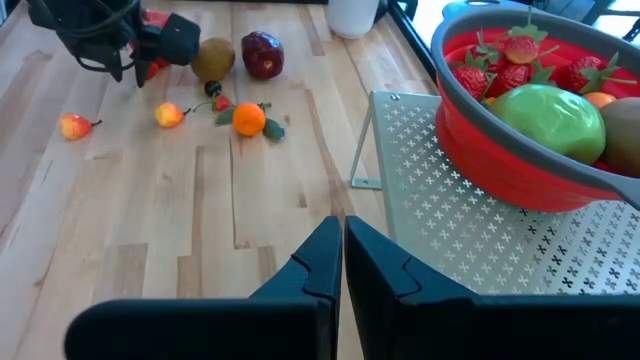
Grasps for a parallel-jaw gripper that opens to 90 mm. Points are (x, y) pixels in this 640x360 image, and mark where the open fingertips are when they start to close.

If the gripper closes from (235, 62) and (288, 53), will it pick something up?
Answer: Yes

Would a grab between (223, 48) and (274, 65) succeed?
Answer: No

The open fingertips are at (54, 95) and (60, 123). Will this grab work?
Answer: No

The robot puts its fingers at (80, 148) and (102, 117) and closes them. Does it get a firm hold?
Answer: No

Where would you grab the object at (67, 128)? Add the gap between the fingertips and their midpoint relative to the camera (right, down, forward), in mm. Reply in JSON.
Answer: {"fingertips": [[65, 145], [90, 115]], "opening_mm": 56, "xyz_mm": [-305, -63, 412]}

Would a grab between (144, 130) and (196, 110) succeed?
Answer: Yes

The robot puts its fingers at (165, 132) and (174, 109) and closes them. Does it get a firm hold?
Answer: Yes

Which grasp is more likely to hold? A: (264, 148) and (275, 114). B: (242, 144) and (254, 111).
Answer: B

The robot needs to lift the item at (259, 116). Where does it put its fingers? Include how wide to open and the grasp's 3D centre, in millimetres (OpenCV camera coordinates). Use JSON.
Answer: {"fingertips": [[223, 122], [276, 131]], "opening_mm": 74, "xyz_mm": [-92, -72, 446]}

